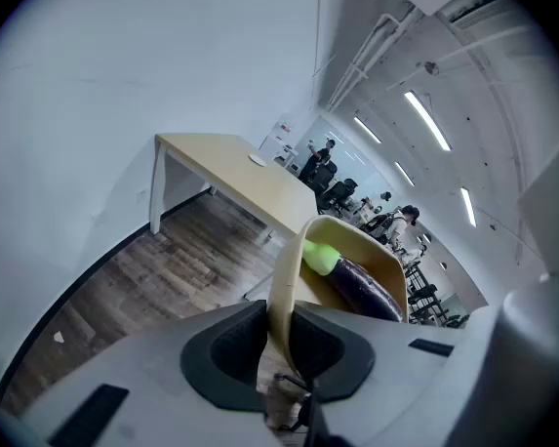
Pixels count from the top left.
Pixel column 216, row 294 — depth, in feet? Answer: 3.0
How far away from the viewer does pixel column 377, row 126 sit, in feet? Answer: 13.6
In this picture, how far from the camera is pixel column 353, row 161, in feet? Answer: 16.8
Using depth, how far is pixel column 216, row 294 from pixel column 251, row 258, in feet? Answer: 1.6
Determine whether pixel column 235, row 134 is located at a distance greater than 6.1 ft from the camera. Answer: No
